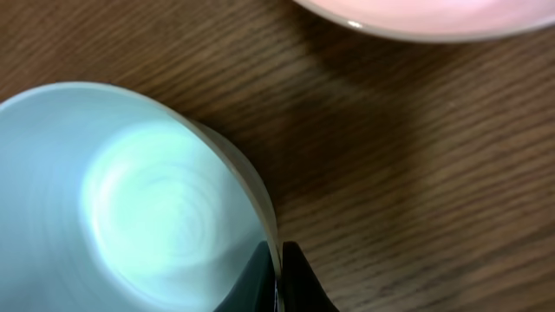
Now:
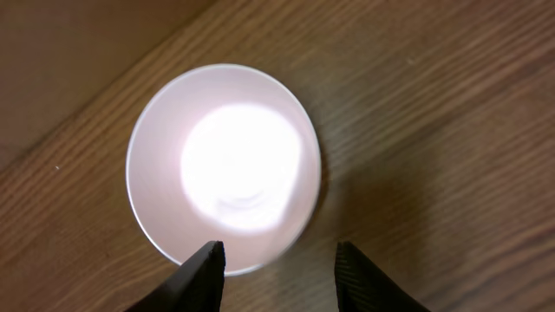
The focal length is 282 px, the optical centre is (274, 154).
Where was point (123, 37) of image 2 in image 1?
out of view
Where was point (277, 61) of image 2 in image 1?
out of view
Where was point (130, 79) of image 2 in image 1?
out of view
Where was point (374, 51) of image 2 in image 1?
out of view
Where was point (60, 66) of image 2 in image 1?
out of view
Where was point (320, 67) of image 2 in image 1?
out of view
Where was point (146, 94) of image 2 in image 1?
out of view
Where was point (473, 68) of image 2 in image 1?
out of view
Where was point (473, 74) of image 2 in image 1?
out of view
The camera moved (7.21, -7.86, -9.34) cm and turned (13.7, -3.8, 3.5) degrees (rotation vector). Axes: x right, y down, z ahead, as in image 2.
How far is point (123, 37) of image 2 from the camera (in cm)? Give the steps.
In image 1: out of view, so can't triangulate
Depth: about 20.6 cm
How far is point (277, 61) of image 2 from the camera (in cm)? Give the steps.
In image 1: out of view, so can't triangulate
Depth: about 20.5 cm
